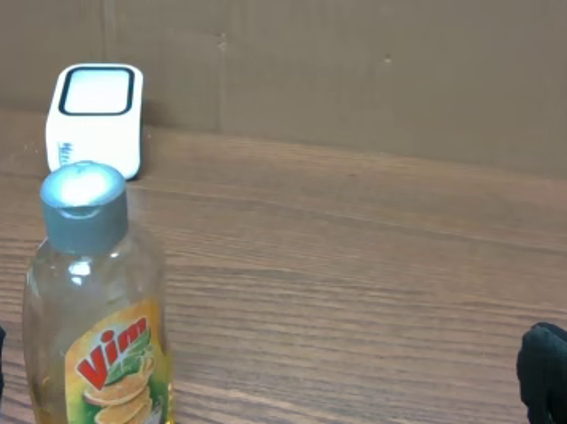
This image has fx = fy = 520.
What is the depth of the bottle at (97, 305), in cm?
20.8
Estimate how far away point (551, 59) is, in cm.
54.8
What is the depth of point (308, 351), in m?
0.336
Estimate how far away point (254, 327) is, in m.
0.352
